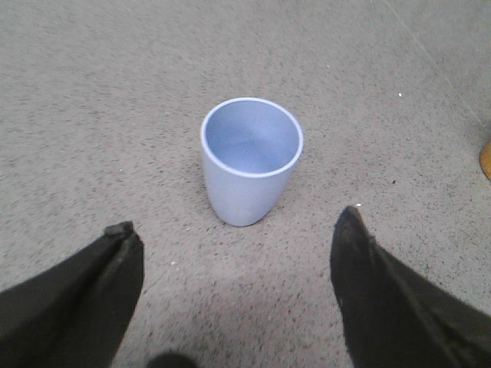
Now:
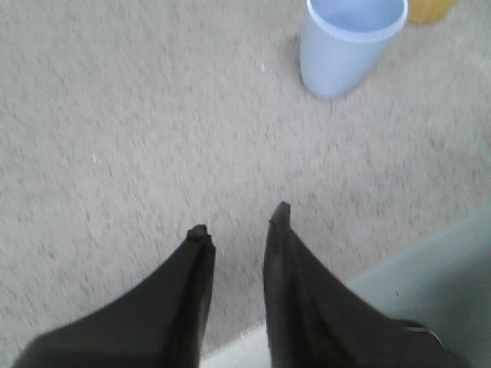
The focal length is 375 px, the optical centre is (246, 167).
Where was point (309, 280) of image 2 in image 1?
on the gripper
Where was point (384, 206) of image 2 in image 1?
out of view
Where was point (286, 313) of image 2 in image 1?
on the gripper
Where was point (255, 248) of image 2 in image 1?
out of view
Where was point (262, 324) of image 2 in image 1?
out of view
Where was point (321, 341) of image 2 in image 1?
on the gripper
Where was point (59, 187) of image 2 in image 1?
hidden
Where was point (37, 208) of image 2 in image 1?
hidden
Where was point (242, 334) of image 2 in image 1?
out of view
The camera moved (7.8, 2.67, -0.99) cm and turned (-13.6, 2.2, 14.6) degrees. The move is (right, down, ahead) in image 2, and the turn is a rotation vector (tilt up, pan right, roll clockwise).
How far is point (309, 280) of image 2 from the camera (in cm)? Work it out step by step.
In image 1: it moves with the camera, so can't triangulate
Depth ≈ 8.6 cm
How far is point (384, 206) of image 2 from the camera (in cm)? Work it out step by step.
In image 1: out of view, so can't triangulate
Depth ≈ 33.5 cm
